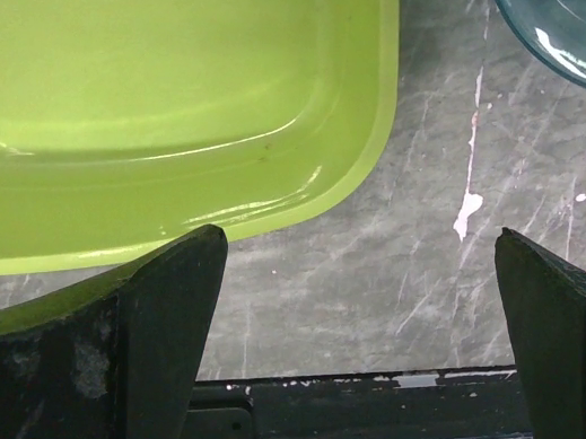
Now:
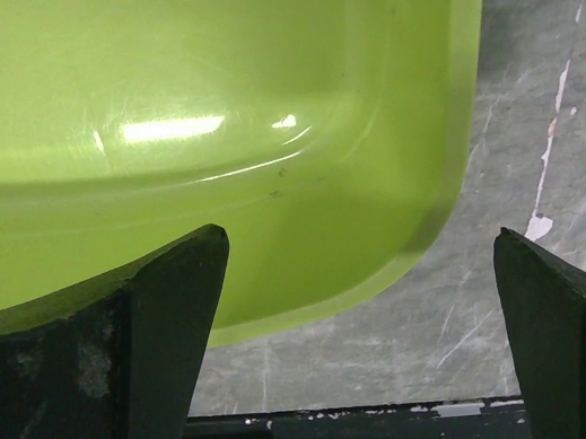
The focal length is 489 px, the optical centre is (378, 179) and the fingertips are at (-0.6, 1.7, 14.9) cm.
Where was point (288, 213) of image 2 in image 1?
[269, 175]
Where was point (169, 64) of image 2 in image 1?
[187, 60]
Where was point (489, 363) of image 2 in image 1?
[441, 333]
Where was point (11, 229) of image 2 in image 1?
[56, 185]
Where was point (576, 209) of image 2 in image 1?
[500, 187]
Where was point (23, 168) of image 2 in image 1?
[70, 137]
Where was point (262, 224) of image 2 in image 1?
[249, 183]
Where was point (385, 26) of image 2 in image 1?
[344, 28]
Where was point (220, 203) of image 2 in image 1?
[219, 166]
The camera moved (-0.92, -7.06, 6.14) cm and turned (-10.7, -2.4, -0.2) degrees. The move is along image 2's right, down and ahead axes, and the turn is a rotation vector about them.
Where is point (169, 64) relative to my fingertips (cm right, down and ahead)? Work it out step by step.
Match in image 1: (187, 60)
Lens distortion: small
With the camera's turn undone = (187, 60) rotated by (10.7, 2.4, 0.2) degrees = (199, -40)
Parallax in y = -40 − 64 = -104 px
Pixels from centre = -40 − 179 = -219 px
Depth = (focal length × move down − pixels from centre × move ahead) ÷ parallax = (489 × (-7.06) − (-219) × 6.14) ÷ (-104) = (-3452.34 − (-1344.66)) ÷ (-104) = -2107.68 ÷ (-104) = 20.3 cm
Right of the camera = (x − centre x) × depth ÷ focal length = (169 − 378) × 20.3 ÷ 489 = -8.7 cm
Down from the camera = (y − centre y) × depth ÷ focal length = (64 − 179) × 20.3 ÷ 489 = -4.8 cm
Offset = (right, down, depth) − fingertips = (-8.7, -4.8, 20.3) − (-0.6, 1.7, 14.9) = (-8.1, -6.5, 5.4) cm
If I closed now, would that point be between the fingertips? no
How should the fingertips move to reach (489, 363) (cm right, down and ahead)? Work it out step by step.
Match in image 1: (441, 333)
Lens distortion: small
With the camera's turn undone = (441, 333) rotated by (10.7, 2.4, 0.2) degrees = (459, 238)
Parallax in y = 238 − 363 = -125 px
Pixels from centre = 238 − 179 = 59 px
Depth = (focal length × move down − pixels from centre × move ahead) ÷ parallax = (489 × (-7.06) − 59 × 6.14) ÷ (-125) = (-3452.34 − 362.26) ÷ (-125) = -3814.6 ÷ (-125) = 30.5 cm
Right of the camera = (x − centre x) × depth ÷ focal length = (489 − 378) × 30.5 ÷ 489 = 6.9 cm
Down from the camera = (y − centre y) × depth ÷ focal length = (363 − 179) × 30.5 ÷ 489 = 11.5 cm
Offset = (right, down, depth) − fingertips = (6.9, 11.5, 30.5) − (-0.6, 1.7, 14.9) = (7.5, 9.8, 15.6) cm
If I closed now, would that point be between the fingertips? no
